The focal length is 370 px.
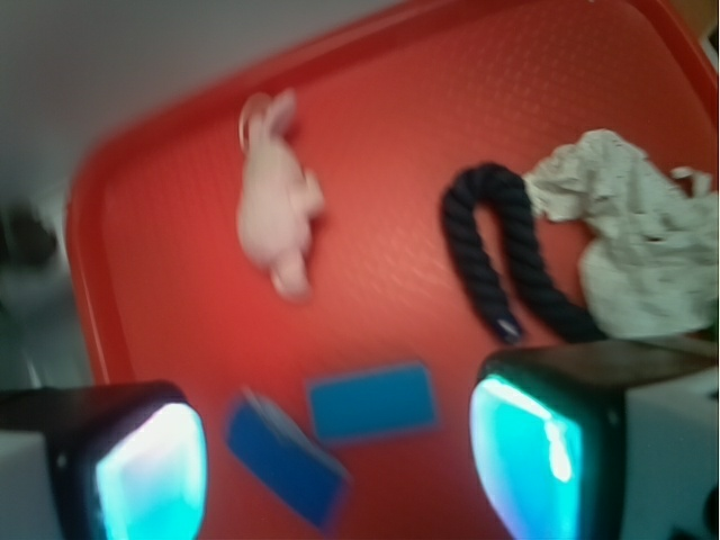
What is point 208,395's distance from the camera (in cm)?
21.1

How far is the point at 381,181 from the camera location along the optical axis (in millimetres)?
211

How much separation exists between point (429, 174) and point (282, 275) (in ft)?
0.32

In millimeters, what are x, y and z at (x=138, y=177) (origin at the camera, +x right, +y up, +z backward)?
(-133, 64, -237)

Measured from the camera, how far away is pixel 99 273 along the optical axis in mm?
226

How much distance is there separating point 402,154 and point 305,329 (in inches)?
4.45

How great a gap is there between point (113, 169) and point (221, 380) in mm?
156

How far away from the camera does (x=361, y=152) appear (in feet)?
0.71

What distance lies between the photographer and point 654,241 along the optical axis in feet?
0.53

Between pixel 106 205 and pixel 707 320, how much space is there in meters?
0.34

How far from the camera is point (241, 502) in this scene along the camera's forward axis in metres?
0.20

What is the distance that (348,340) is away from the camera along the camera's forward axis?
202 millimetres

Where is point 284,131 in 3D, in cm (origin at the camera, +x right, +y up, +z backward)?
(-3.5, 8.6, -22.0)

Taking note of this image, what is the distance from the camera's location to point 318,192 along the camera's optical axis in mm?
198

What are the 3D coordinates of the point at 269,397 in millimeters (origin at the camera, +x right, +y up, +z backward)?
(-40, -68, -205)

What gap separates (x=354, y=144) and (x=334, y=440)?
0.17 metres

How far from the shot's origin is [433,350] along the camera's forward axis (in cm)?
19.3

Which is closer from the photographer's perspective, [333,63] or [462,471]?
[462,471]

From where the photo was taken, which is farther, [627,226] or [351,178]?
[351,178]

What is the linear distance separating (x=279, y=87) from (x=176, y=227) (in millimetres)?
108
